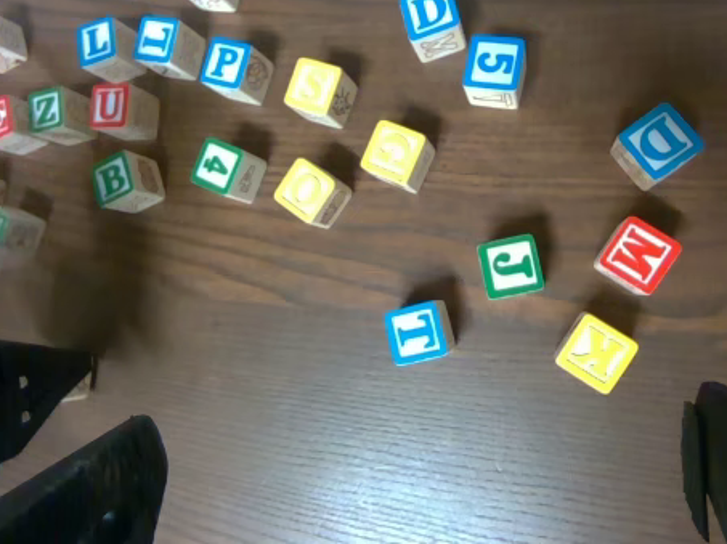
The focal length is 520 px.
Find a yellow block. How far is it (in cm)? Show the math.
Pixel: (597, 352)
Edges: (569, 336), (623, 370)
Size in the image = sqrt((623 - 569)**2 + (370 - 336)**2) = 64 px
True size ~ 3.0 cm
Depth = focal length * true size / size in the image = 520 * 3.0 / 64 = 24.4 cm
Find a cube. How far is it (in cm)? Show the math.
Pixel: (658, 143)
Edges: (637, 121), (674, 171)
Size in the image = sqrt((674 - 637)**2 + (171 - 121)**2) = 62 px
True size ~ 3.1 cm
Depth = focal length * true size / size in the image = 520 * 3.1 / 62 = 26.0 cm
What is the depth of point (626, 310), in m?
0.29
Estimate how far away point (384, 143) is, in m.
0.29
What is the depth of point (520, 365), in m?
0.30
